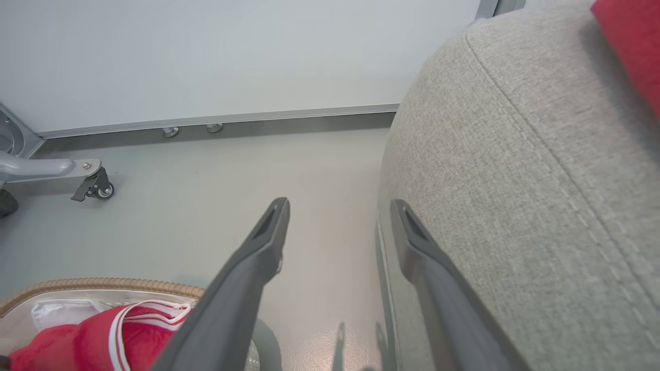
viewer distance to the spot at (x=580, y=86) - 11.2 cm
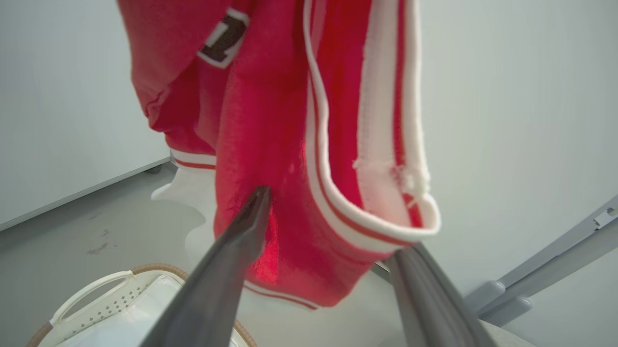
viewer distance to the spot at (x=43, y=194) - 48.2 cm
